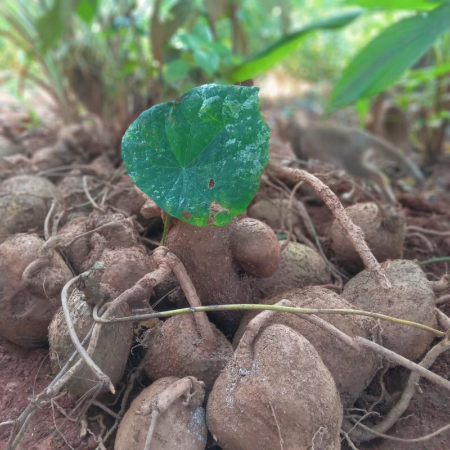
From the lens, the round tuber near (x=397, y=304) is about 0.574 meters away.
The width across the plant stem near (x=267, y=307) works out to 0.004 meters.
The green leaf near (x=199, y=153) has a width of 0.113 meters.
